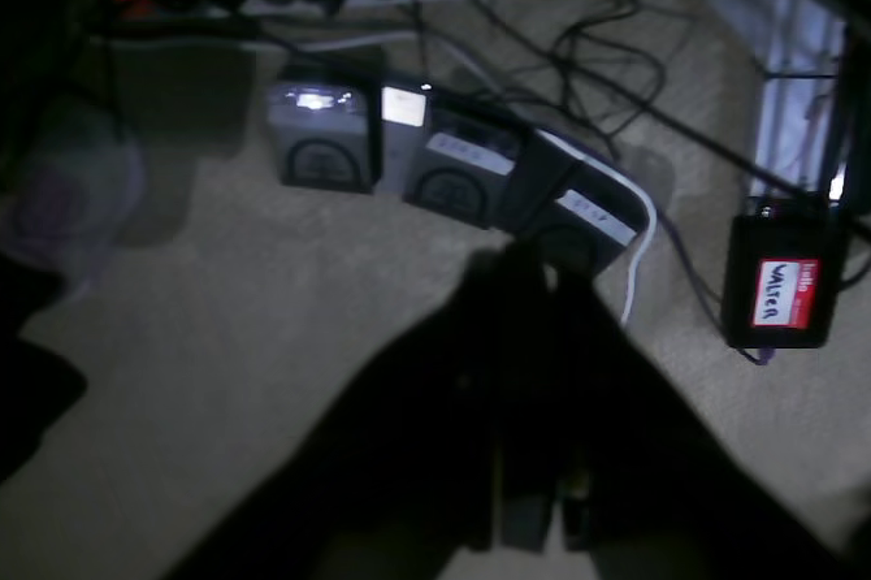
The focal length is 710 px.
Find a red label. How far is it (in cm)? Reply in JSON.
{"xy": [787, 293], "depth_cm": 66.1}
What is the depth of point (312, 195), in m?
0.71
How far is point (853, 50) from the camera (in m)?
0.54
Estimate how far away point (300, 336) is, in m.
0.81
